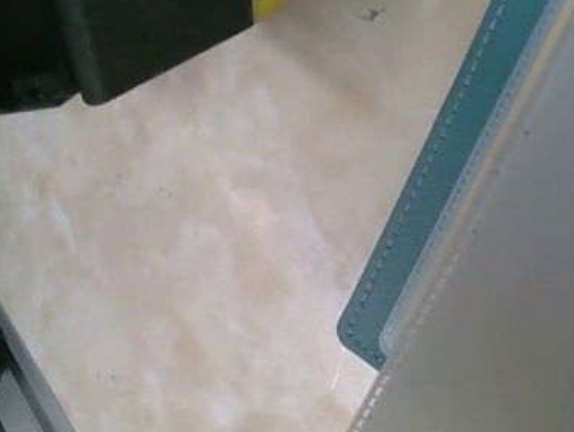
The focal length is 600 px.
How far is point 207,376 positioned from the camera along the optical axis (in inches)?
7.05

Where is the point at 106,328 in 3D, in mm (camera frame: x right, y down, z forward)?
(-64, 40, 213)

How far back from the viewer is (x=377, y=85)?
150 millimetres

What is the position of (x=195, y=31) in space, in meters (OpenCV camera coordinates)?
(-0.017, -0.033, 0.112)

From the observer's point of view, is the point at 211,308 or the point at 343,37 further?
the point at 211,308

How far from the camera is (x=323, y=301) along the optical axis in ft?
0.506

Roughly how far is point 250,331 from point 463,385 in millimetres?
69

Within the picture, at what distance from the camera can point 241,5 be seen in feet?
0.366

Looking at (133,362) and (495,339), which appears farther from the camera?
(133,362)

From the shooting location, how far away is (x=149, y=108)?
206 millimetres

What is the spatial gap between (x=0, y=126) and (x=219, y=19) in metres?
0.199

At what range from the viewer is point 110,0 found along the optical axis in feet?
0.338

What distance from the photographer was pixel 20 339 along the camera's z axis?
0.251 metres

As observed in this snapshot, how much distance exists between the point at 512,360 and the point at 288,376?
65 mm

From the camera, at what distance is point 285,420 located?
159 millimetres

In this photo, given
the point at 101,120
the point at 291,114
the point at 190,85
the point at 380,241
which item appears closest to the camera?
the point at 380,241

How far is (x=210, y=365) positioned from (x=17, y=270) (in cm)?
12.1

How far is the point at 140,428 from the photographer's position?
7.76 inches

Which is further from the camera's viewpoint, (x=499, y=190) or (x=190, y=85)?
(x=190, y=85)

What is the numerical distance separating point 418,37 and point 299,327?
0.078 meters

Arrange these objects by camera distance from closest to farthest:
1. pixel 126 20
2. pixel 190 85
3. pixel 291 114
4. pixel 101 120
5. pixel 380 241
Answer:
1. pixel 126 20
2. pixel 380 241
3. pixel 291 114
4. pixel 190 85
5. pixel 101 120

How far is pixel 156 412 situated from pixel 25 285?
95mm

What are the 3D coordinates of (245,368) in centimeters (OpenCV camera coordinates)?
(-1.2, 4.3, 16.9)
